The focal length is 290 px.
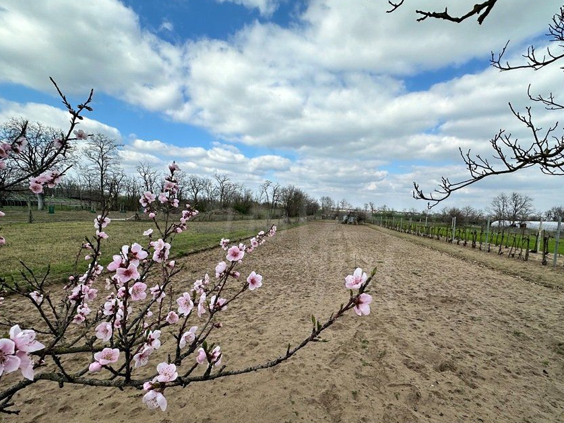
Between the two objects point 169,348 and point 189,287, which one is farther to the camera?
point 189,287

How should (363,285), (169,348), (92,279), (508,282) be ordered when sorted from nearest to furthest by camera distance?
1. (363,285)
2. (92,279)
3. (169,348)
4. (508,282)

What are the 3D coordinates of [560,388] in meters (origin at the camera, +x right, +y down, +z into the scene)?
(3.36, 2.14, 3.22)

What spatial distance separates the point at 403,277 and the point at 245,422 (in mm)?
7763

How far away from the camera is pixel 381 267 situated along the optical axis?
11.0 metres

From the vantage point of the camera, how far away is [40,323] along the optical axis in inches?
187

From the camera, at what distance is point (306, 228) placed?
36.2 m

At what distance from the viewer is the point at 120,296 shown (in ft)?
7.69

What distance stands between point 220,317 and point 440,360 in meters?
3.76

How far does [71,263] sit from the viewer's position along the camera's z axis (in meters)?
8.48

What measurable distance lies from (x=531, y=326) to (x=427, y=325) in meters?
2.04

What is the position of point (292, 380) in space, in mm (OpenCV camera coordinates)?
(138, 2077, 3399)

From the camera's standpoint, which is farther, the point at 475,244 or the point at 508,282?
the point at 475,244

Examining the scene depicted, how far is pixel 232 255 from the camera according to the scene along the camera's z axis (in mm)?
2352

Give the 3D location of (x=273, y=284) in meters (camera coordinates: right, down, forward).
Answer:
(-0.23, 2.08, 8.02)

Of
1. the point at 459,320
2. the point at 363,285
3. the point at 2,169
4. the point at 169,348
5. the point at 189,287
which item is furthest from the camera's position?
the point at 189,287

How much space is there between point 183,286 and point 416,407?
5.79 m

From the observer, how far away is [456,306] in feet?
20.5

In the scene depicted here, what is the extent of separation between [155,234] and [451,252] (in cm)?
1774

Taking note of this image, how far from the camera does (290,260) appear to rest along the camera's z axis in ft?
39.1

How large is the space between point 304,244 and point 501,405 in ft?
48.7

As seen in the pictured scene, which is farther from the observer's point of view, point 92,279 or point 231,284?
point 231,284

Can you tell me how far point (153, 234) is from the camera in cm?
1697
